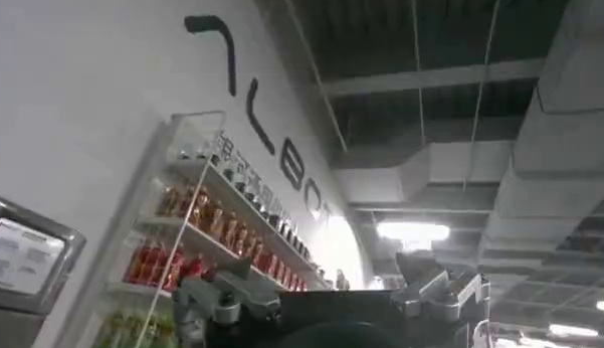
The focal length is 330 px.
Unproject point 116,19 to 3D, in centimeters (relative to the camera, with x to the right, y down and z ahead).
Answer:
(-97.6, -80.7, 177.7)

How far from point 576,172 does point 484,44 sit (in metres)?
1.88

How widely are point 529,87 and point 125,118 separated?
4211mm

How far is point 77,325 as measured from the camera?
4.613 ft

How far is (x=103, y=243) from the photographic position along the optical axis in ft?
5.28

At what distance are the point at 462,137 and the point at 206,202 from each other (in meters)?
3.79

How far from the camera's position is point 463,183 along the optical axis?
5314mm

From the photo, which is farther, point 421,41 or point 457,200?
point 457,200

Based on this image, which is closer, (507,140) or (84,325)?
(84,325)

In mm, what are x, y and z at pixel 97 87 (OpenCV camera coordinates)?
(-998, -423, 1652)

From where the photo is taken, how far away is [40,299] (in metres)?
0.53

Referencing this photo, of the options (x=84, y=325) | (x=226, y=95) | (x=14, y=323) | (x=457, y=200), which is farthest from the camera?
(x=457, y=200)

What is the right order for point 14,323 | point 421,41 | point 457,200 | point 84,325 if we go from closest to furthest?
point 14,323
point 84,325
point 421,41
point 457,200

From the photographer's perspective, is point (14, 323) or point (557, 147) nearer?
point (14, 323)

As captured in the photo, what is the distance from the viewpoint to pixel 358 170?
4.82 m

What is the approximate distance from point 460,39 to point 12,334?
404.7 centimetres

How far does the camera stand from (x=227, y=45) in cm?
271.7

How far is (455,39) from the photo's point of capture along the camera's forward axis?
3545mm

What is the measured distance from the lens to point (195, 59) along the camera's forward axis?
7.675 feet

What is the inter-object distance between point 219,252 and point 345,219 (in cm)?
393.0

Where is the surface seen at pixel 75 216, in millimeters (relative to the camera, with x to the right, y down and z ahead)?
(-1013, 192, 1499)

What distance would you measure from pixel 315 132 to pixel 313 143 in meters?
0.17

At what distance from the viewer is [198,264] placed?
1.80 metres
